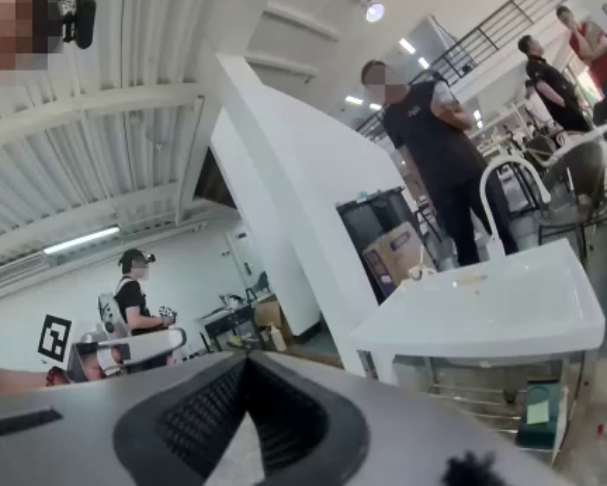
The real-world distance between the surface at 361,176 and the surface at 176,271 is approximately 3.64 m.
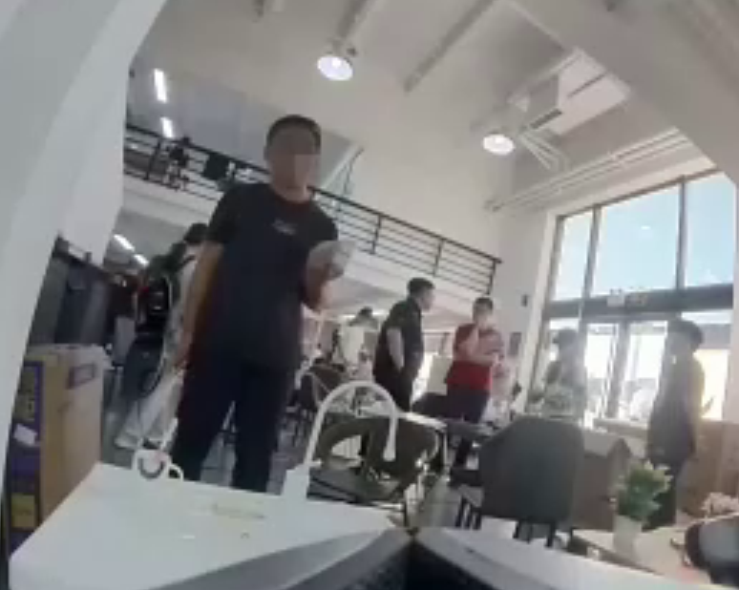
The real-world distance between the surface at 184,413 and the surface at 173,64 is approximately 6.63 m.
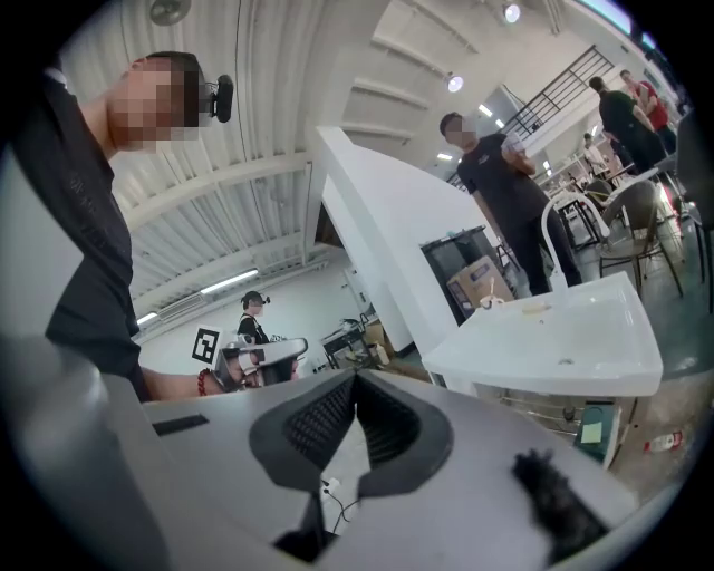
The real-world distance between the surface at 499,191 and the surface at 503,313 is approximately 0.74 m.
